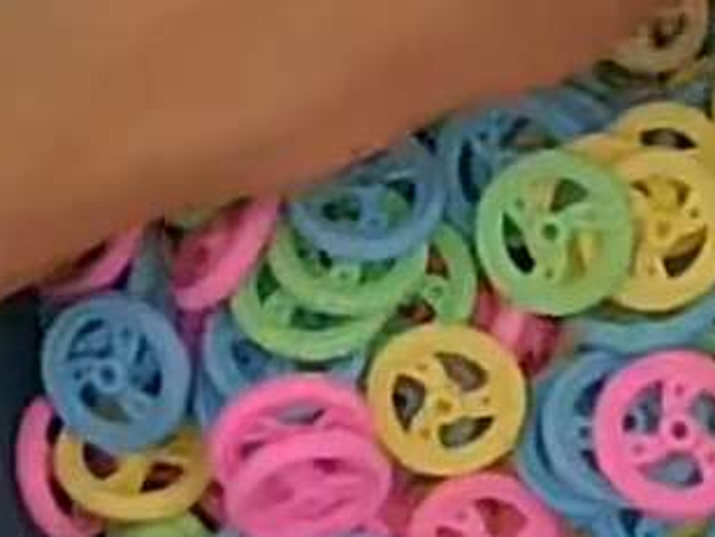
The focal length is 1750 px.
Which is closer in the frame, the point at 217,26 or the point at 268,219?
the point at 217,26

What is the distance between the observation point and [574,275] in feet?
1.056

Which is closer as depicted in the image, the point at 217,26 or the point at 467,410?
the point at 217,26

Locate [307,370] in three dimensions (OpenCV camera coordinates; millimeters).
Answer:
(-9, 19, 322)

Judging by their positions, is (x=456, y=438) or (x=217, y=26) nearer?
(x=217, y=26)

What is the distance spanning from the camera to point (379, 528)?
33.4 centimetres

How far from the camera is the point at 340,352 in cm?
32.0

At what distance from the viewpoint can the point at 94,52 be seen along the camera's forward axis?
0.284 meters

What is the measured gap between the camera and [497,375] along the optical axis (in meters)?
0.326

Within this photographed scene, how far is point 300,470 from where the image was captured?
0.319 meters

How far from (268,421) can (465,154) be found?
0.063 meters

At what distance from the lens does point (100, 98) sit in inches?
11.23

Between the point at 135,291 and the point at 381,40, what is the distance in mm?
74

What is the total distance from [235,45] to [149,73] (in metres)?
0.015

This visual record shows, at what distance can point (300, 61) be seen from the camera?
0.935 ft

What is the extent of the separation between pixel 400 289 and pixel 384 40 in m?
0.056

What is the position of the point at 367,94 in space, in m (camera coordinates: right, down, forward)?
(0.002, -0.029, 0.289)

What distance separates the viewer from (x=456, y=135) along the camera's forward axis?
1.087 feet

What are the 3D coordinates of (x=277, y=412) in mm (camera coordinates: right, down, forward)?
(-14, 26, 318)

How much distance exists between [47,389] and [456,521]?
0.080 metres

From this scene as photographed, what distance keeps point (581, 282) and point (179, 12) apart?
9.1 cm
